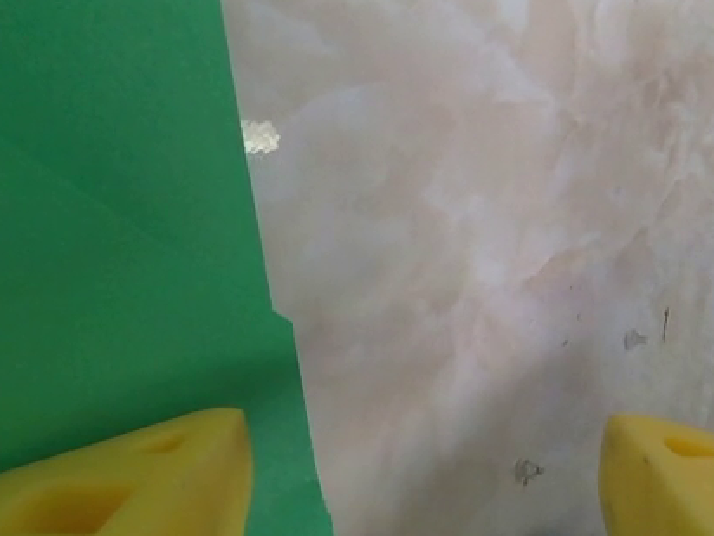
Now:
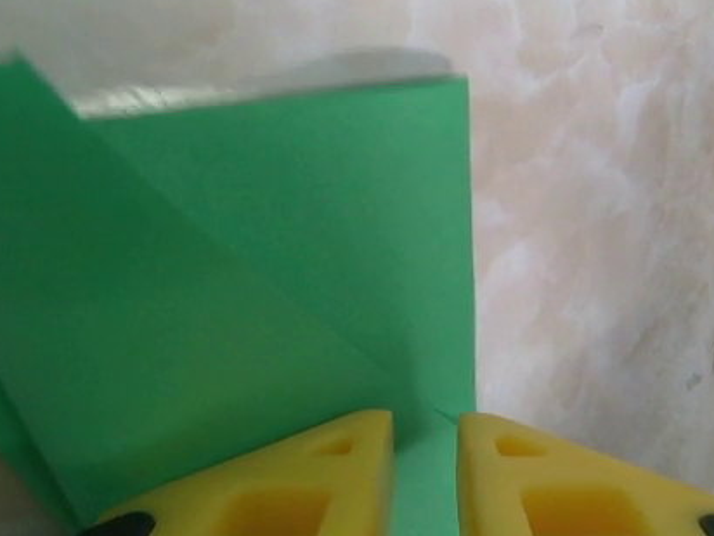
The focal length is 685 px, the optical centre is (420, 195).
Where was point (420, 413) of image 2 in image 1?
[186, 238]
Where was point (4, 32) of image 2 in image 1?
out of view
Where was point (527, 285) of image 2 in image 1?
[366, 143]
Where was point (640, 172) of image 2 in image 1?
[535, 64]
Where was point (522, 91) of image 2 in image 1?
out of view
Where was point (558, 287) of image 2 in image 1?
[416, 160]
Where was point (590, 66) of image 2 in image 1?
out of view
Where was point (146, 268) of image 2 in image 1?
out of view
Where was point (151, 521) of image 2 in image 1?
on the gripper
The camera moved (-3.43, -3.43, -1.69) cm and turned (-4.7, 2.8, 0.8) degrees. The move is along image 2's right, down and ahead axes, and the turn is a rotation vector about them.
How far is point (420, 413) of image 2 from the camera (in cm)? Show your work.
Match in image 1: (186, 238)
Lens distortion: small
Corrected for the turn = (186, 238) rotated by (4.7, -2.8, -0.8) degrees = (149, 186)
Shift in x = 149 − 420 = -271 px
Pixels from centre = 149 − 420 = -271 px
Depth = (focal length × move right − pixels from centre × move ahead) / shift = (685 × (-3.43) − (-271) × (-1.69)) / (-271) = (-2349.55 − 457.99) / (-271) = -2807.54 / (-271) = 10.4 cm
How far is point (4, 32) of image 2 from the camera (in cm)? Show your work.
Match in image 1: out of view, so can't triangulate
Depth ≈ 5.6 cm
